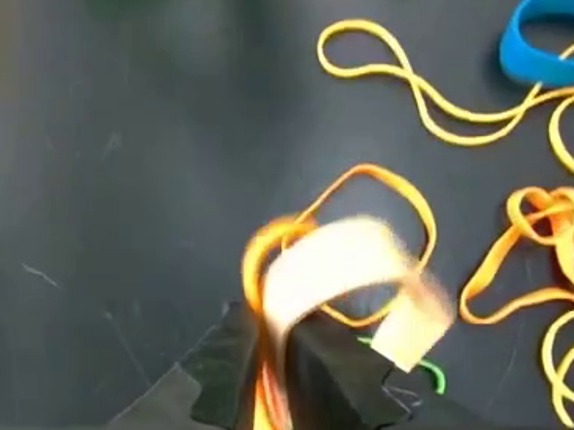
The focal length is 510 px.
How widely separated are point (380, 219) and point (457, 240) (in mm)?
31

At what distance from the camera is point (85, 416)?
7.67 inches

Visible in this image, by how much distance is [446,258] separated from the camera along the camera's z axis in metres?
0.209

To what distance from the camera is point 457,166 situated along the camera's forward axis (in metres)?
0.217

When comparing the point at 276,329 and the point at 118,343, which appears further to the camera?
the point at 118,343

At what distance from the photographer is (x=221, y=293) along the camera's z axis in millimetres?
206

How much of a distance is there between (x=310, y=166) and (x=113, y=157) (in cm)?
8.6

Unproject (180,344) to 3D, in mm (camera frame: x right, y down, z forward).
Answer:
(-44, 53, 201)

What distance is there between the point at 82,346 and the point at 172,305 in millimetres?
42

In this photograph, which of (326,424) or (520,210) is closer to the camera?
(326,424)

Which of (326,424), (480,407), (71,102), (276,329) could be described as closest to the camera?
(326,424)

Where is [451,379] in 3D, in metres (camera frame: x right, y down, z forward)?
(0.062, 0.063, 0.200)

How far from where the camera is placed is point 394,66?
22.5cm

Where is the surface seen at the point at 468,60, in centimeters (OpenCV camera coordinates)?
(7.6, -6.5, 22.7)

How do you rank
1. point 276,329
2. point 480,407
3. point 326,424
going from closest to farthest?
point 326,424 < point 276,329 < point 480,407

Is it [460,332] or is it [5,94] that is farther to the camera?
[5,94]

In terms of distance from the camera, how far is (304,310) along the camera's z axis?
0.315ft

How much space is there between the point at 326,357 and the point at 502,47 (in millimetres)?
189

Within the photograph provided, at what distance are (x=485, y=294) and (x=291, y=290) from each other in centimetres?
13.3

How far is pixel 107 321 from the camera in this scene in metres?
0.203

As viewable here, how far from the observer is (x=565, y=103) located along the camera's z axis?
0.222 m

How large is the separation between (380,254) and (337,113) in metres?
0.131

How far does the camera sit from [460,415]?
0.207 feet
